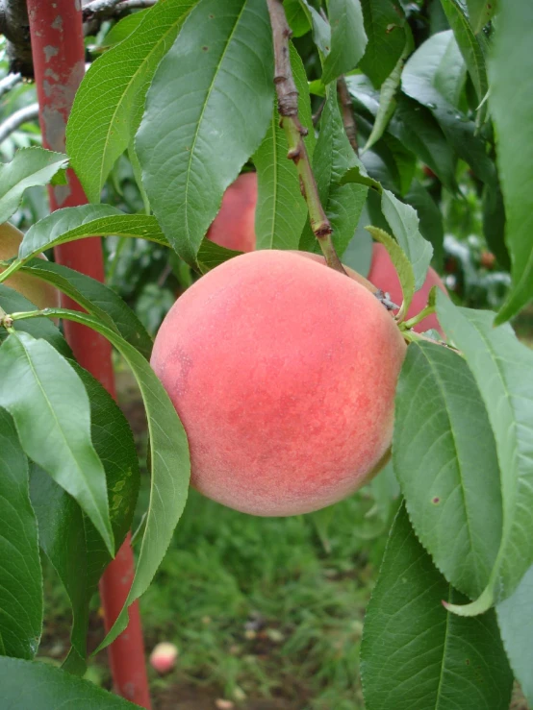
(1) How much jaw opening does the ripe peach @ (280, 382) require in mm?
Solution: 85mm.
(2) How far does the camera sit from the ripe peach @ (280, 382) in mm?
Solution: 340mm.
(3) Could you tell me the width of the light green leaf @ (448, 465) in mm?
Solution: 31mm.
(4) Estimate the camera's range to the light green leaf @ (448, 465). (in mm)
Solution: 338mm.
